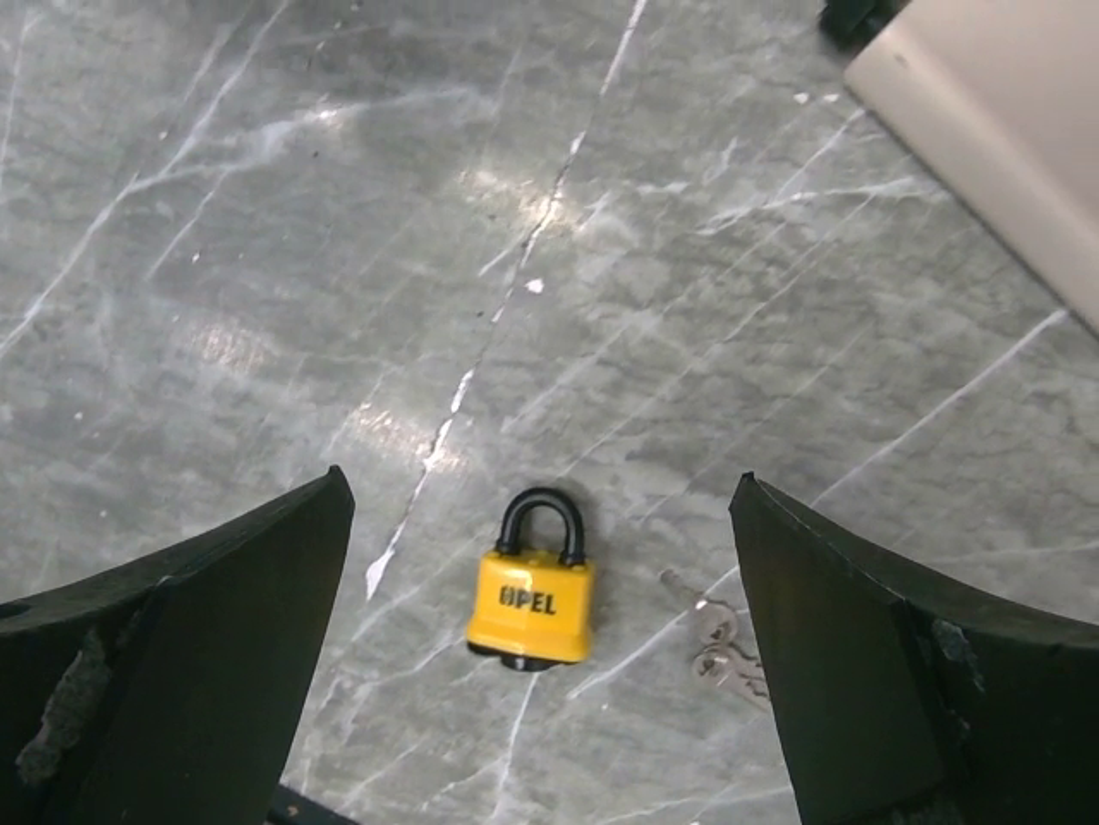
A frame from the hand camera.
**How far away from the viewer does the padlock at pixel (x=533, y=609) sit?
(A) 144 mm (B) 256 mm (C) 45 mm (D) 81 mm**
(B)

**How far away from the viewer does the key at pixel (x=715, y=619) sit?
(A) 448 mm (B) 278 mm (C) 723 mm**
(B)

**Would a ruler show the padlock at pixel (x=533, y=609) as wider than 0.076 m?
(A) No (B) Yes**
(A)

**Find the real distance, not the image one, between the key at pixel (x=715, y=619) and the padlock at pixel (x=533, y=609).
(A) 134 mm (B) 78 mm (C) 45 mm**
(B)

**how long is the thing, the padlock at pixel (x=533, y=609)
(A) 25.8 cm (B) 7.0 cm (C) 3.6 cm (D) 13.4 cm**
(B)

